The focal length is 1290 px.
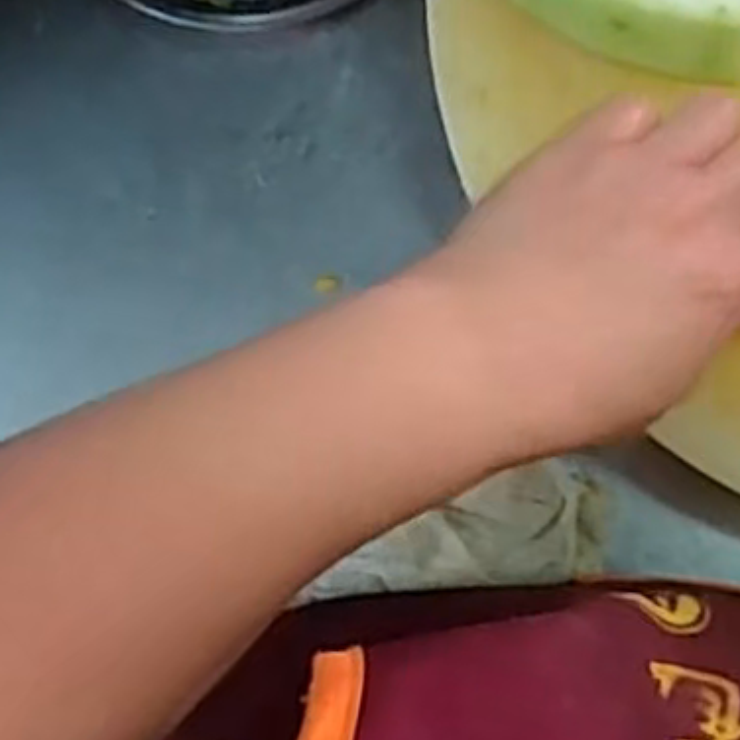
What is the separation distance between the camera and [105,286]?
563 millimetres

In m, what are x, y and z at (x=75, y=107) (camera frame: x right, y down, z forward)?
(-0.125, -0.114, 0.567)

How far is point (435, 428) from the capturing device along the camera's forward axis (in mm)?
315

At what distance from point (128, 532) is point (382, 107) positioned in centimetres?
29.4

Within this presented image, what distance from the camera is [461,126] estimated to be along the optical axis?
0.439 metres

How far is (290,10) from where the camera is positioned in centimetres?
54.7

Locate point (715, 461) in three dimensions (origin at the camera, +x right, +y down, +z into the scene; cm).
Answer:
(11.2, 3.0, 41.1)

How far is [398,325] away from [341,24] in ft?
0.857

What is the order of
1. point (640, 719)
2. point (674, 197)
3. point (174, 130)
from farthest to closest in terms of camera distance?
point (174, 130)
point (674, 197)
point (640, 719)

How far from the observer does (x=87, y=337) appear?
0.566 m

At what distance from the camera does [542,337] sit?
1.057 feet

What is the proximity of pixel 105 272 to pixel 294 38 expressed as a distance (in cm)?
12.8

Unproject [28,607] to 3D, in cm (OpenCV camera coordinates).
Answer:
(-6.7, 4.7, 26.9)

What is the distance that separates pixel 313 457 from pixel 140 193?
0.283 m

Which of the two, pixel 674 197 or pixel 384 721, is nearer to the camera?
pixel 384 721

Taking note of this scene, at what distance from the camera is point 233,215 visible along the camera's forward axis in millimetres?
546

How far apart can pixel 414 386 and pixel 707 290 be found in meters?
0.086

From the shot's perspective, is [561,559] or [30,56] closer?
[561,559]

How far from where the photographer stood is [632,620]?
33.7 centimetres

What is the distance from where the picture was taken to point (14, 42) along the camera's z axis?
1.884 feet

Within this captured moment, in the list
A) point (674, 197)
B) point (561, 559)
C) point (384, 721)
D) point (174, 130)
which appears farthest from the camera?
point (174, 130)

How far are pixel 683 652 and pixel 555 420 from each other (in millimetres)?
70

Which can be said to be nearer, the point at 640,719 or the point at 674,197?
the point at 640,719
